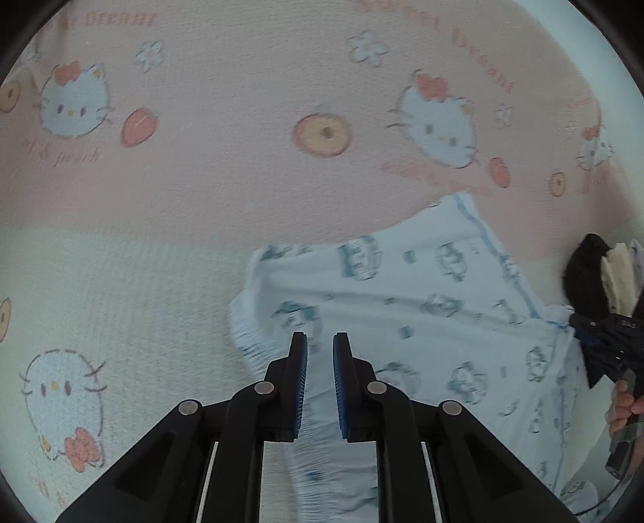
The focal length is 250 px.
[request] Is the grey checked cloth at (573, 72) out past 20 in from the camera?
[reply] No grey checked cloth visible.
[request] Give the pixel coordinates of any blanket.
[reply] (221, 181)
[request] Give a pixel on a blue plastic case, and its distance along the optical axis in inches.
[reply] Not in view.
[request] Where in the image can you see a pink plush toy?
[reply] Not in this picture.
[request] Give me the range from the camera to pixel (403, 68). (Unit: inches)
[reply] 9.5 in.
